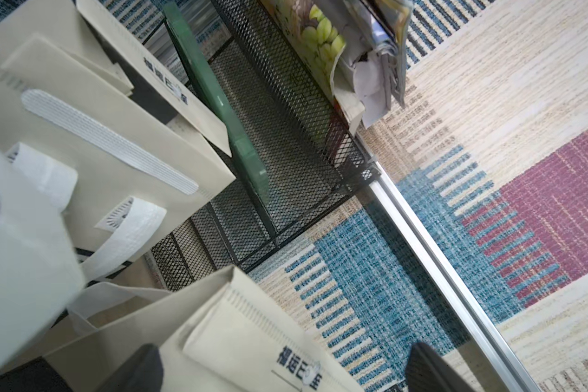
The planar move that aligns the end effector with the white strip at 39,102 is 9.3 centimeters left and 6.2 centimeters up.
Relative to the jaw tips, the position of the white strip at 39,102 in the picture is higher.
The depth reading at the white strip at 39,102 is 11.8 centimeters.
